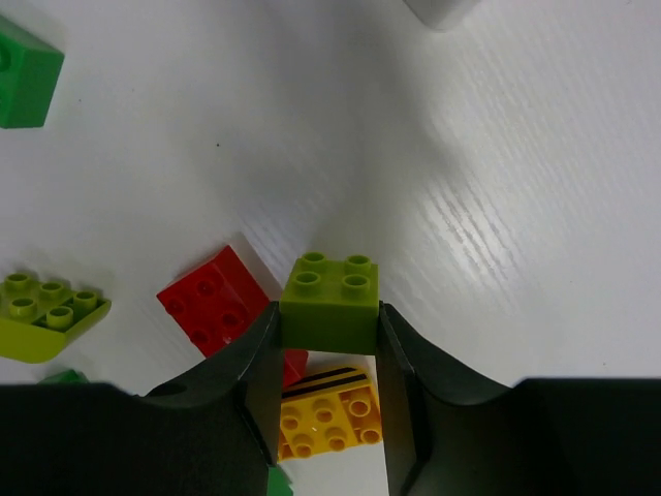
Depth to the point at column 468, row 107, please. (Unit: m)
0.149 metres
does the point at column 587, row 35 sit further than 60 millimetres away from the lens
Yes
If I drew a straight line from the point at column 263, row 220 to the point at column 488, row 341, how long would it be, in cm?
11.2 centimetres
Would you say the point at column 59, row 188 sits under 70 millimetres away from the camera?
No
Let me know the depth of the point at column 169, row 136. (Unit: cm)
16.2 centimetres
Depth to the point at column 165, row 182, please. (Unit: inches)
6.6 inches
